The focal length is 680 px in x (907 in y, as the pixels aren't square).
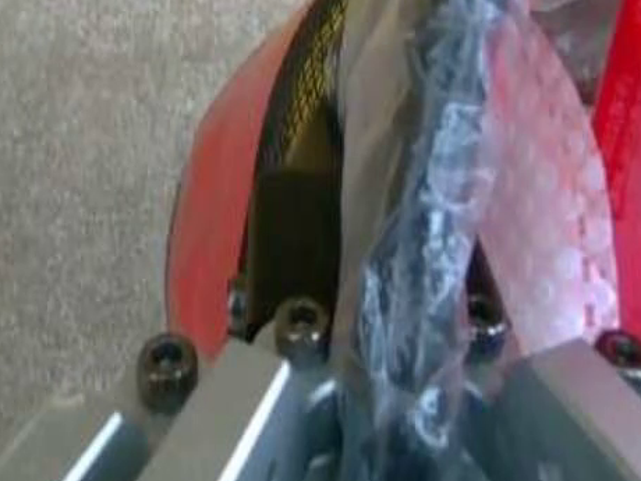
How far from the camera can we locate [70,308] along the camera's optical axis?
0.402 meters

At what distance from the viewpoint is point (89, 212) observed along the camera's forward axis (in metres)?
0.422

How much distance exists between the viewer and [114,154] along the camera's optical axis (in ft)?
1.453

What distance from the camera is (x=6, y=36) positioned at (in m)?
0.418

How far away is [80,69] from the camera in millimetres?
443

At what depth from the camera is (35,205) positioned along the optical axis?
404 mm

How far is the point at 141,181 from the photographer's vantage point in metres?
0.449

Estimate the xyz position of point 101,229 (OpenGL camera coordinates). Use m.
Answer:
(-0.139, 0.005, -0.424)

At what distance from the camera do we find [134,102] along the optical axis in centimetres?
46.1

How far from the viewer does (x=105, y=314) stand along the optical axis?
0.414 metres

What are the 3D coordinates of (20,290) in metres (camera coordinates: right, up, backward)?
(-0.174, -0.022, -0.387)
